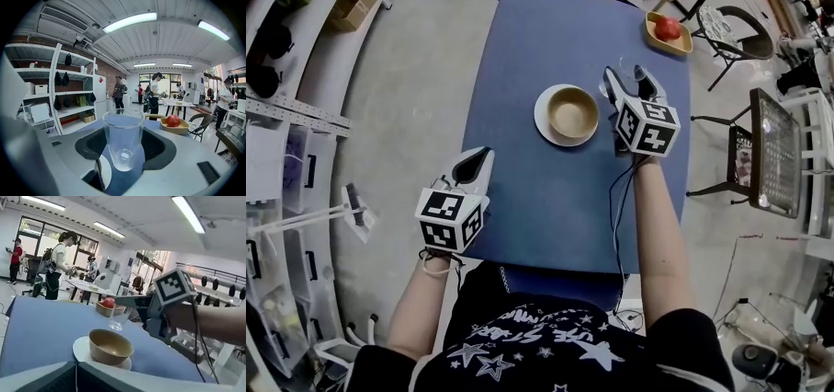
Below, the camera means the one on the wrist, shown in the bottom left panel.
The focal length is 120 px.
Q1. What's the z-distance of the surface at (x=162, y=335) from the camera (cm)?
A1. 30.1cm

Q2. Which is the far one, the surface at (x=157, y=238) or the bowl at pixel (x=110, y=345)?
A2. The surface at (x=157, y=238)

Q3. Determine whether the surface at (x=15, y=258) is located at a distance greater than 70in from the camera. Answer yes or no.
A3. Yes

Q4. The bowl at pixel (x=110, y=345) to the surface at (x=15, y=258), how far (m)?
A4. 4.224m

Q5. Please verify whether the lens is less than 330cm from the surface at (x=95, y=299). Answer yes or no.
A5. No

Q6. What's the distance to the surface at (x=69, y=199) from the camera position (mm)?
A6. 2500mm

